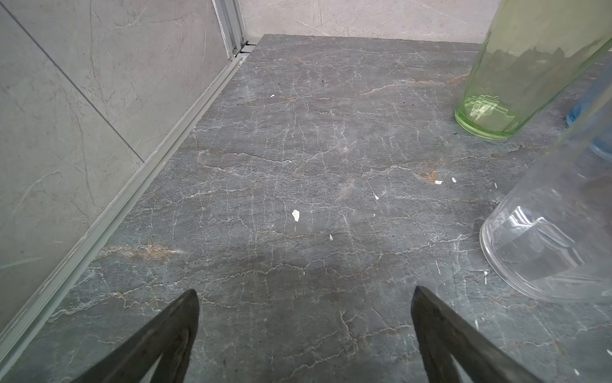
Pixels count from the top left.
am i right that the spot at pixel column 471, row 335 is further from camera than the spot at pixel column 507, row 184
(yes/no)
No
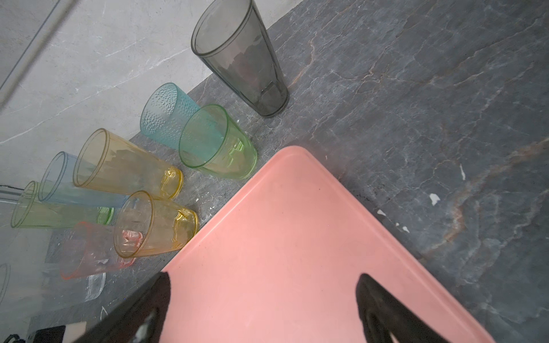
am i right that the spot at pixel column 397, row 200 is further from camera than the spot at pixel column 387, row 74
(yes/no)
No
